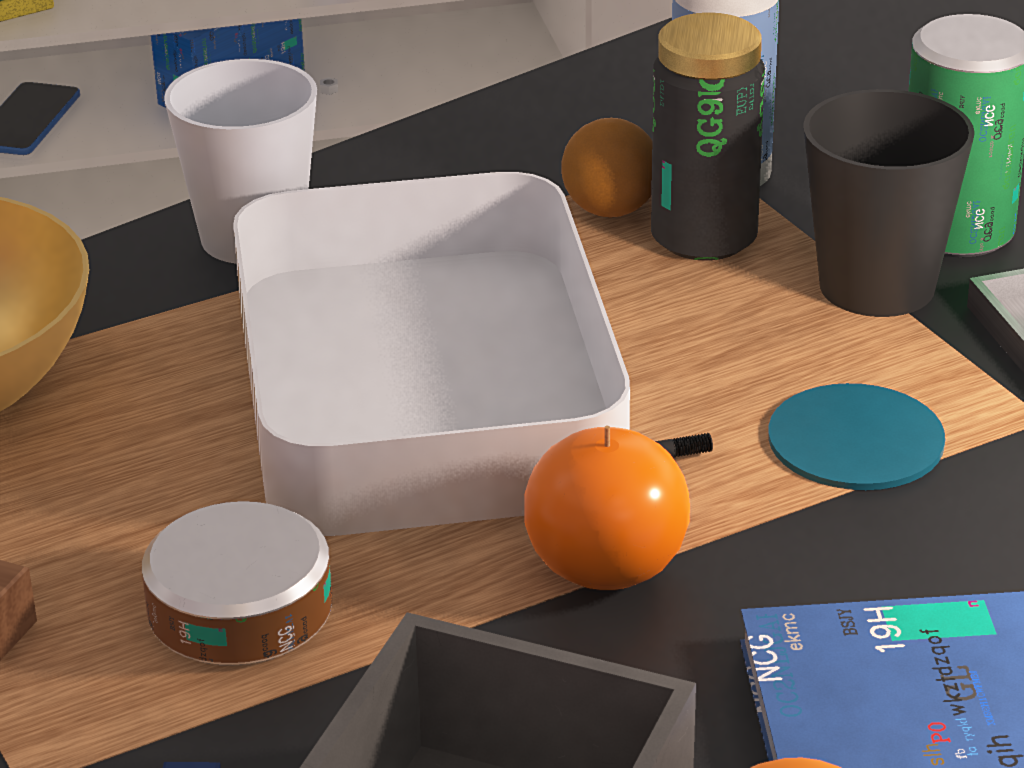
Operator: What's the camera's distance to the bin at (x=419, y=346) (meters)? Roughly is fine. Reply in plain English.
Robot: Somewhere near 1.4 m.
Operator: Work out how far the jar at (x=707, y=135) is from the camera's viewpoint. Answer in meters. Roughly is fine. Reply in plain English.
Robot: The camera is 1.4 m from the jar at (x=707, y=135).
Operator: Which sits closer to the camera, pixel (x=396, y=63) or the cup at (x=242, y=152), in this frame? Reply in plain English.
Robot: The cup at (x=242, y=152), it seems.
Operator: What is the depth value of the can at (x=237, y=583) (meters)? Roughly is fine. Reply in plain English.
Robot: Its depth is about 1.1 m.
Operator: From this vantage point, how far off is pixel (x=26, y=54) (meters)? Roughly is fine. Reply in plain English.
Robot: That's 2.9 m.
